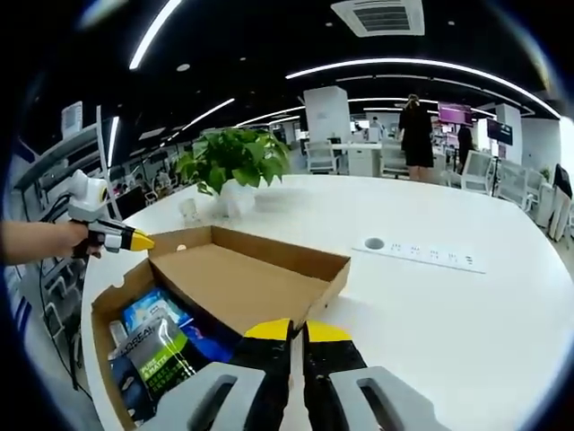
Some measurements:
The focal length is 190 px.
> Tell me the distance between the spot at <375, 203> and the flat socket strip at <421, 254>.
It's about 0.283 m.
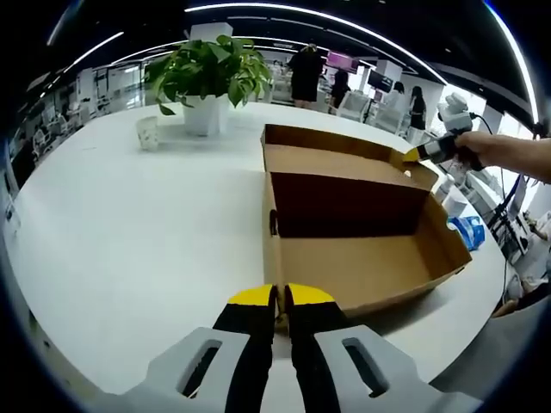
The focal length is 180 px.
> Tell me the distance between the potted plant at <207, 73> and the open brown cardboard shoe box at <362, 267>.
It's about 0.481 m.
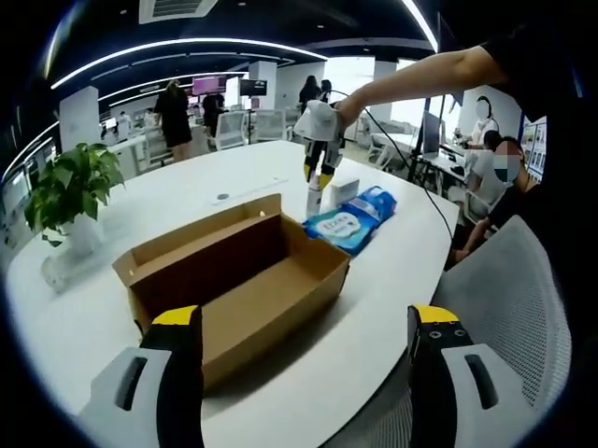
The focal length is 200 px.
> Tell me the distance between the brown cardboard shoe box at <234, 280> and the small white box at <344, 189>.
It's about 0.384 m.
